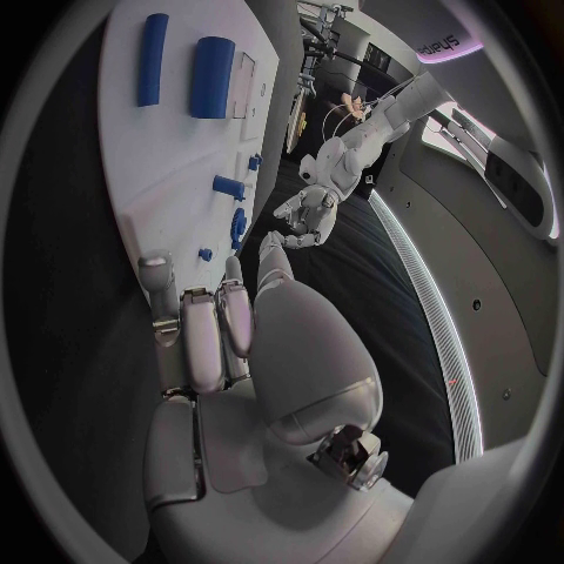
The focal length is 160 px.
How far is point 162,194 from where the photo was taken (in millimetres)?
97

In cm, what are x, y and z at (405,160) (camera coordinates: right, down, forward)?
(237.0, -181.6, 204.1)

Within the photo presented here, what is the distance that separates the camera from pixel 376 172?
3.01m

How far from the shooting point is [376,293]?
3.670 ft

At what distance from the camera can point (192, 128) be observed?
111mm

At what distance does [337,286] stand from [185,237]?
3.269 feet

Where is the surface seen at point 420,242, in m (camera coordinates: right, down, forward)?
(1.955, -0.436, 1.644)

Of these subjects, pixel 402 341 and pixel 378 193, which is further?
pixel 378 193

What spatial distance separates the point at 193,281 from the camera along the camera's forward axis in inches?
7.29

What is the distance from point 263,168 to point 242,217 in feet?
0.73

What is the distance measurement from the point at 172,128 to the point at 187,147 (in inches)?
1.06

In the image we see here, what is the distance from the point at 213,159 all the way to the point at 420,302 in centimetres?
199.5

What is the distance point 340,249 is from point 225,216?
1255mm

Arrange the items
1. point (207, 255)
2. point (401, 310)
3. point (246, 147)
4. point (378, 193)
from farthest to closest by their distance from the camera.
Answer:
point (378, 193)
point (401, 310)
point (246, 147)
point (207, 255)

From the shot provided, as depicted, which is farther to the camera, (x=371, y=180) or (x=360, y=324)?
(x=371, y=180)

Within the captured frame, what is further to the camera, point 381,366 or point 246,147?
point 381,366

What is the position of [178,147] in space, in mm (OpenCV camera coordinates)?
(-89, -96, 104)

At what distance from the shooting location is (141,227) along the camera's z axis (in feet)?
0.28

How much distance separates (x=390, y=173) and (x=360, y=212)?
131.8 centimetres

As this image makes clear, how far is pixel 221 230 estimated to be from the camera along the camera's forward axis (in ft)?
0.84

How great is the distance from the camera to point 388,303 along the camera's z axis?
1.09 metres

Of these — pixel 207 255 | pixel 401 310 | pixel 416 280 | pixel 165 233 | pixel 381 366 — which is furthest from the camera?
pixel 416 280

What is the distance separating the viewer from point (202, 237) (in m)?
0.18
